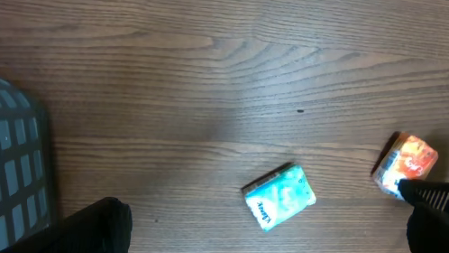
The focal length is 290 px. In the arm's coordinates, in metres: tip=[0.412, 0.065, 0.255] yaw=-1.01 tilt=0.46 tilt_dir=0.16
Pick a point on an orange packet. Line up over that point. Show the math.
Orange packet: at (410, 159)
Going straight down, the gripper lands at: (225, 131)
Offset right in the image ≈ 0.230 m
Offset up in the image ≈ -0.034 m
Image right, in the arm's axes = (cos(yaw), sin(yaw)) = (cos(-1.01), sin(-1.01)) = (0.532, -0.847)
Image up, in the arm's axes = (-sin(yaw), cos(yaw)) = (0.847, 0.532)
Move = offset right × image right + offset up × image up = 0.230 × (0.532, -0.847) + (-0.034) × (0.847, 0.532) = (0.094, -0.213) m
Target = tip + move = (0.412, 0.065) + (0.094, -0.213) = (0.506, -0.148) m
Length of the move = √(0.094² + (-0.213)²) = 0.233 m
Lined up to begin with (within 0.02 m)? 0.233 ≥ 0.02, so no
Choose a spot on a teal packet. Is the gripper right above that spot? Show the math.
Teal packet: at (279, 195)
Going straight down, the gripper lands at: (225, 131)
Offset right in the image ≈ 0.062 m
Offset up in the image ≈ -0.072 m
Image right, in the arm's axes = (cos(yaw), sin(yaw)) = (cos(-1.01), sin(-1.01)) = (0.532, -0.847)
Image up, in the arm's axes = (-sin(yaw), cos(yaw)) = (0.847, 0.532)
Move = offset right × image right + offset up × image up = 0.062 × (0.532, -0.847) + (-0.072) × (0.847, 0.532) = (-0.028, -0.091) m
Target = tip + move = (0.412, 0.065) + (-0.028, -0.091) = (0.384, -0.026) m
Length of the move = √((-0.028)² + (-0.091)²) = 0.095 m
Lined up (within 0.02 m)? 0.095 ≥ 0.02, so no
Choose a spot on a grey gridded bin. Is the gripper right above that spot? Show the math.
Grey gridded bin: at (15, 188)
Going straight down, the gripper lands at: (225, 131)
Offset right in the image ≈ -0.171 m
Offset up in the image ≈ -0.035 m
Image right, in the arm's axes = (cos(yaw), sin(yaw)) = (cos(-1.01), sin(-1.01)) = (0.532, -0.847)
Image up, in the arm's axes = (-sin(yaw), cos(yaw)) = (0.847, 0.532)
Move = offset right × image right + offset up × image up = -0.171 × (0.532, -0.847) + (-0.035) × (0.847, 0.532) = (-0.121, 0.126) m
Target = tip + move = (0.412, 0.065) + (-0.121, 0.126) = (0.291, 0.191) m
Length of the move = √((-0.121)² + 0.126²) = 0.175 m
Lined up (within 0.02 m)? 0.175 ≥ 0.02, so no
